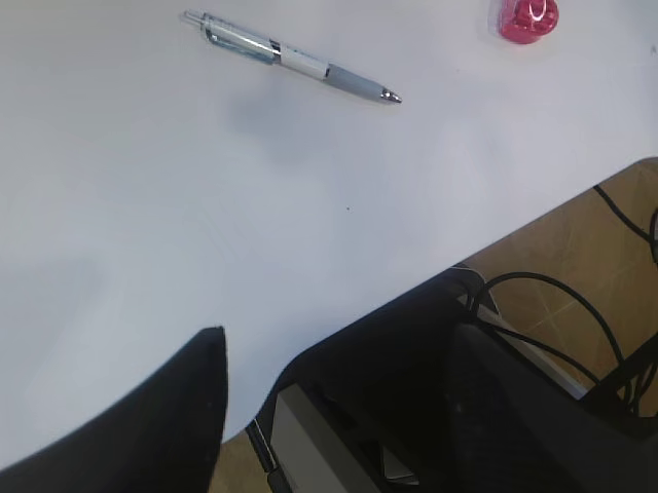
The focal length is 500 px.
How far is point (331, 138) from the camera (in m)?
0.34
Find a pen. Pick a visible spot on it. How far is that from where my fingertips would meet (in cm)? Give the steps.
Where the fingertips would meet: at (339, 363), depth ≈ 12.0 cm
Pen: at (224, 35), depth ≈ 32.2 cm
Forward = object depth − fingertip depth = 32.2 − 12.0 = 20.2 cm
Right of the fingertips ≈ -6.9 cm
Down from the fingertips ≈ -15.5 cm
Distance = √(forward² + right² + down²) = √(20.2² + (-6.9)² + (-15.5)²) = 26.4 cm
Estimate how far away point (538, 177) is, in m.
0.38
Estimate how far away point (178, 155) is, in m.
0.32
